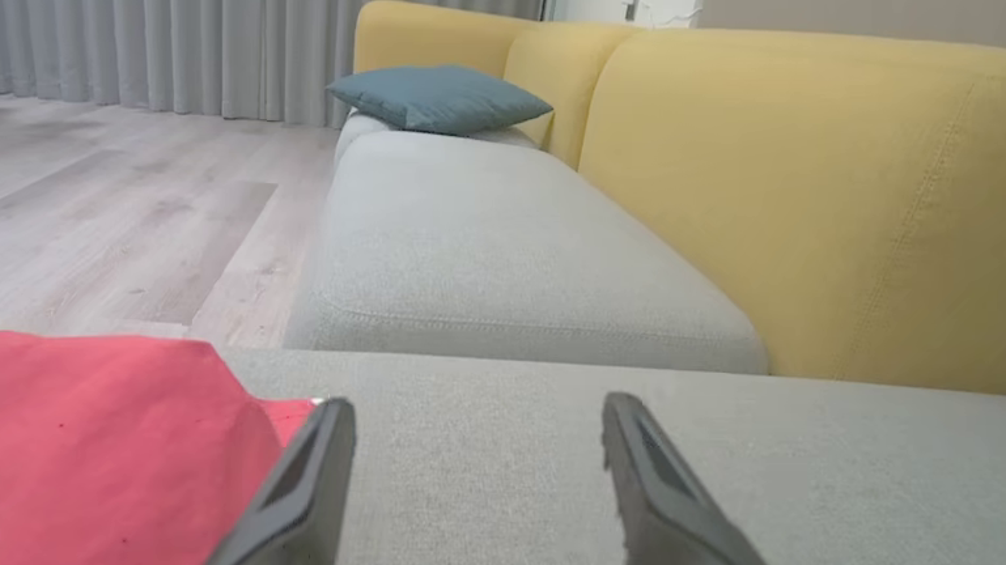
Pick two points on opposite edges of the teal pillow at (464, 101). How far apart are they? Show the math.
True size ≈ 57.9 cm
Edges: (342, 101), (544, 101)
Apparent size = 544 - 342 = 202 px
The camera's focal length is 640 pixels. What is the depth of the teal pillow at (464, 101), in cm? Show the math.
Distance from the camera = focal length · true size / apparent size = 640 · 57.9 / 202 = 183.4 cm
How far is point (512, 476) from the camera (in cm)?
37.1
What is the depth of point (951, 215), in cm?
63.5
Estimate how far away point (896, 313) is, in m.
0.687
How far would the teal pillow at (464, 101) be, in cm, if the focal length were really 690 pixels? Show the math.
Distance from the camera = focal length · true size / apparent size = 690 · 57.9 / 202 = 197.8 cm
